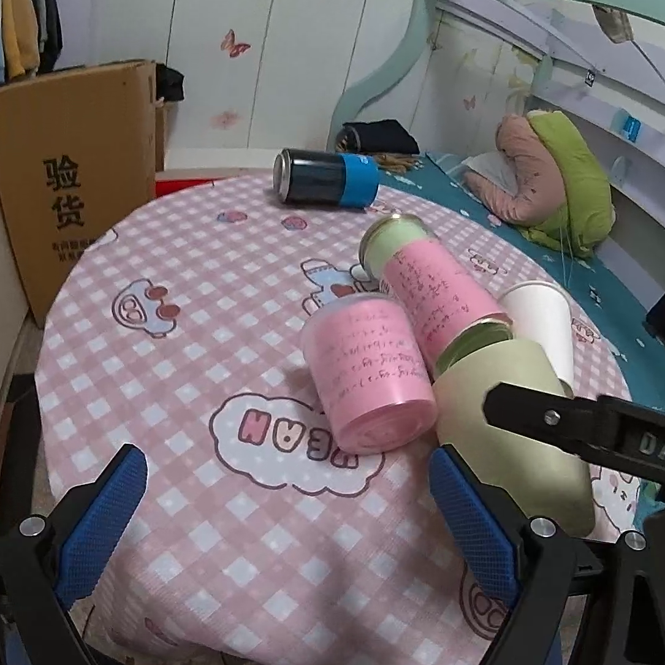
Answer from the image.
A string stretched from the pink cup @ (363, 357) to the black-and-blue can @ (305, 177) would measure 27.1 cm.
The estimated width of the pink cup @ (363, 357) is 5.6 cm.
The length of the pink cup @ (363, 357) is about 8.7 cm.
